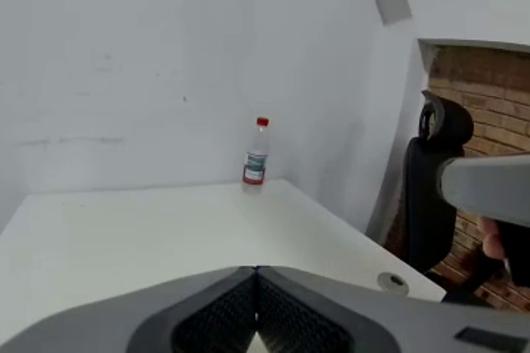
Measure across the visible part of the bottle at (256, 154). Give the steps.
Real size: about 20.8 cm
Endpoints: (252, 187), (261, 117)
Apparent size = sqrt((261 - 252)^2 + (187 - 117)^2) = 71 px
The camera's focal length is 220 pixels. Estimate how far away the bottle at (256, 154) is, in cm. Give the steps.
Depth = focal length * real size / apparent size = 220 * 20.8 / 71 = 64.5 cm
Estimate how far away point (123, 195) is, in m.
0.55
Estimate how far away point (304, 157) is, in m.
0.88
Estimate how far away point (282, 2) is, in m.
0.65
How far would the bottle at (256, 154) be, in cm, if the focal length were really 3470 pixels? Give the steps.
Depth = focal length * real size / apparent size = 3470 * 20.8 / 71 = 1016.6 cm
